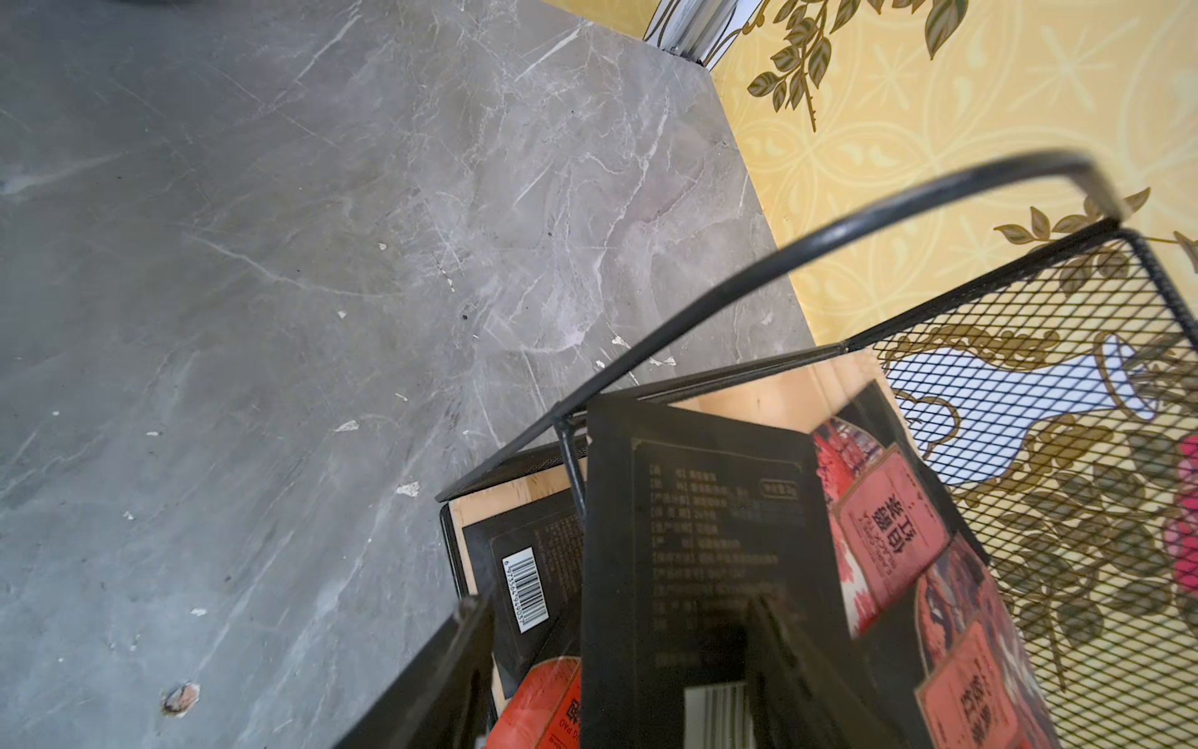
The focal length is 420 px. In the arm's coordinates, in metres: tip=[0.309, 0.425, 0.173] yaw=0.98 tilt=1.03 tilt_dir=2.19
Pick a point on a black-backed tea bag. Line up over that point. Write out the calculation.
Black-backed tea bag: pixel (699, 531)
Spot straight below the gripper: (614, 616)
Error right in the image ≈ 0.016 m
Error up in the image ≈ 0.017 m
Image right, in the arm's axes = (cos(yaw), sin(yaw)) = (cos(0.98), sin(0.98)) = (0.557, 0.830)
Image up, in the arm's axes = (-sin(yaw), cos(yaw)) = (-0.830, 0.557)
Move = error right * image right + error up * image up = 0.016 * (0.557, 0.830) + 0.017 * (-0.830, 0.557) = (-0.005, 0.023) m
New position = tip + move = (0.309, 0.425) + (-0.005, 0.023) = (0.304, 0.448) m
Length of the move = sqrt((-0.005)^2 + 0.023^2) = 0.024 m
Lined up before moving (within 0.02 m)? 0.024 >= 0.02, so no
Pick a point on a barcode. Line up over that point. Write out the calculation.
Barcode: pixel (525, 583)
Spot straight below the gripper: (614, 616)
Error right in the image ≈ 0.030 m, after correcting for the viewing angle (in raw pixels, the point is left of the landing spot)
Error up in the image ≈ 0.011 m
Image right, in the arm's axes = (cos(yaw), sin(yaw)) = (cos(0.98), sin(0.98)) = (0.557, 0.830)
Image up, in the arm's axes = (-sin(yaw), cos(yaw)) = (-0.830, 0.557)
Move = error right * image right + error up * image up = 0.030 * (0.557, 0.830) + 0.011 * (-0.830, 0.557) = (0.008, 0.031) m
New position = tip + move = (0.309, 0.425) + (0.008, 0.031) = (0.317, 0.456) m
Length of the move = sqrt(0.008^2 + 0.031^2) = 0.032 m
Lined up before moving (within 0.02 m)? 0.032 >= 0.02, so no
